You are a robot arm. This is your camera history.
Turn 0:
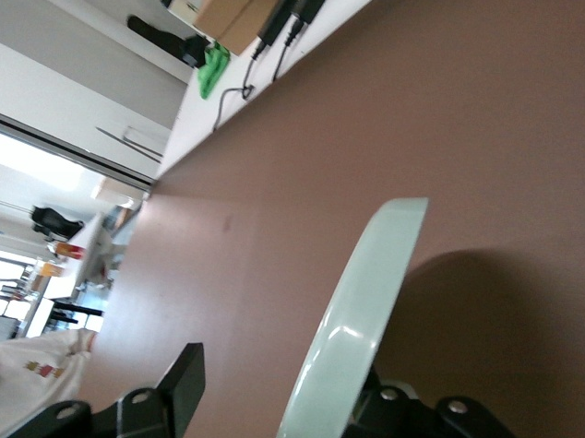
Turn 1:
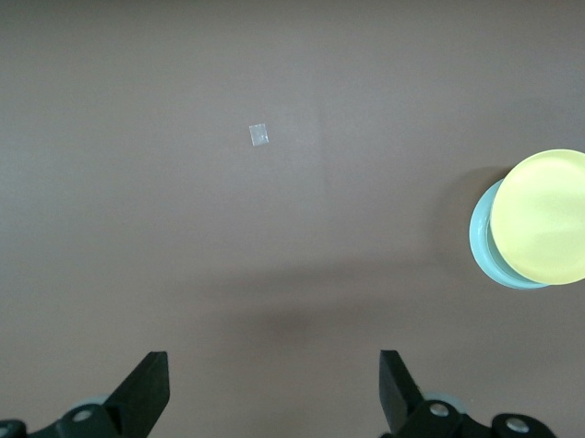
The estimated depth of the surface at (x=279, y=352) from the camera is 56.2 centimetres.
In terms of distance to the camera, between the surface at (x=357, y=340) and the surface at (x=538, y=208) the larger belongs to the surface at (x=357, y=340).
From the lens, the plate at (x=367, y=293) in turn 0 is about 13.5 centimetres away.
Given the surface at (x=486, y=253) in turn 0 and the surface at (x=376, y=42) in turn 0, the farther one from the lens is the surface at (x=376, y=42) in turn 0.
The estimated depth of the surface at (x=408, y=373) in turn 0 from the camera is 24.2 centimetres.
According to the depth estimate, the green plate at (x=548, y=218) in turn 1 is 47.0 centimetres from the camera.
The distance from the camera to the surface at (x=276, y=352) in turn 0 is 36.9 centimetres.
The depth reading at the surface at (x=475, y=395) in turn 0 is 20.4 centimetres.
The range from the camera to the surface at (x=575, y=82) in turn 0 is 22.9 centimetres.
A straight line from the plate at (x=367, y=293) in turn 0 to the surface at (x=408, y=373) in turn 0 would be 14.2 centimetres long.
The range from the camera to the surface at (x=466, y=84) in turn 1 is 52.4 centimetres.
